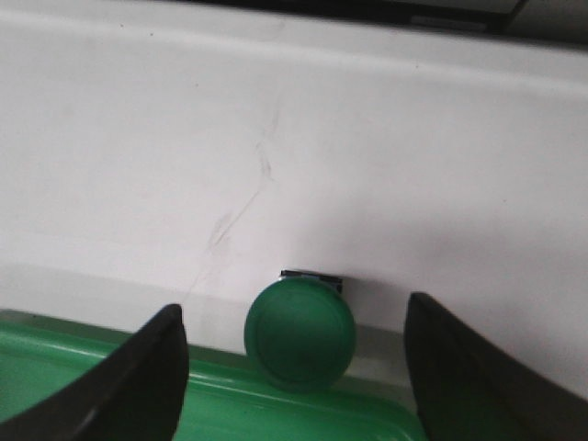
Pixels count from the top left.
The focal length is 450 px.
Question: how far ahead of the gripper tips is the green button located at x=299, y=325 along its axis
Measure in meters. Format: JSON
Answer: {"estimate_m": 0.034}

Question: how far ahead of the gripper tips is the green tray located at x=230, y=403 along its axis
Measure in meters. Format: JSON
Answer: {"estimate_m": 0.079}

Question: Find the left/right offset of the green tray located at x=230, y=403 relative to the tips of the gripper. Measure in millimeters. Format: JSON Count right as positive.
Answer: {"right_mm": -34}

